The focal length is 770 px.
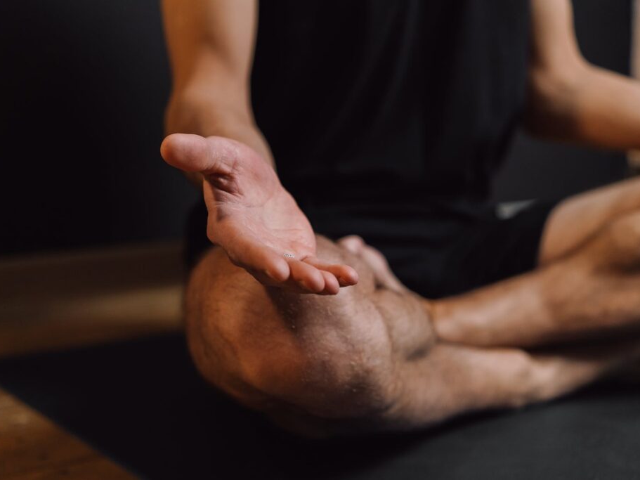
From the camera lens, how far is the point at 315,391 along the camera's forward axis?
75cm

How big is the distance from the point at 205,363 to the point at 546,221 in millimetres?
630

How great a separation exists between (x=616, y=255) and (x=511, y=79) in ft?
1.56

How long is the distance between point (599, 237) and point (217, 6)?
60 centimetres

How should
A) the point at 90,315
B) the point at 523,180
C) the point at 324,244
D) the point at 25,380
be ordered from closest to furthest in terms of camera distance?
the point at 324,244 < the point at 25,380 < the point at 90,315 < the point at 523,180

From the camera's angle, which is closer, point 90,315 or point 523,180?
point 90,315

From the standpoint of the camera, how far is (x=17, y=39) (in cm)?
159

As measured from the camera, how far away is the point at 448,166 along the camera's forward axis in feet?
4.19

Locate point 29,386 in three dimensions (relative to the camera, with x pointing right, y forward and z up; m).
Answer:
(-0.47, 1.26, -0.24)

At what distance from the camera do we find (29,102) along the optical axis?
5.35 ft

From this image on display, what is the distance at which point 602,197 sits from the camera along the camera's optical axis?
1215 mm

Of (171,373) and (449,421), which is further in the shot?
(171,373)

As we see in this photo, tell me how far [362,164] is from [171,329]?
70 centimetres

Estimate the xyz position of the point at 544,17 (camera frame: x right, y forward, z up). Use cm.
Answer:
(43, 149, 43)

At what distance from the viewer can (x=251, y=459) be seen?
92 cm

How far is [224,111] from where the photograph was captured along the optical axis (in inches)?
36.2

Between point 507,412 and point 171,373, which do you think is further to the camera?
point 171,373

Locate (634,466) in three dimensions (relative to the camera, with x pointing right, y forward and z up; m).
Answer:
(0.34, 0.85, -0.25)

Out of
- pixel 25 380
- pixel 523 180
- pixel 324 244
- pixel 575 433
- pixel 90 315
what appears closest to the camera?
pixel 324 244

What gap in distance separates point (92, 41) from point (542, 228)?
106cm

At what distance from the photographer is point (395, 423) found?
881 mm

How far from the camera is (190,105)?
0.94 m

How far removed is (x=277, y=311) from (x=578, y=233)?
63 cm
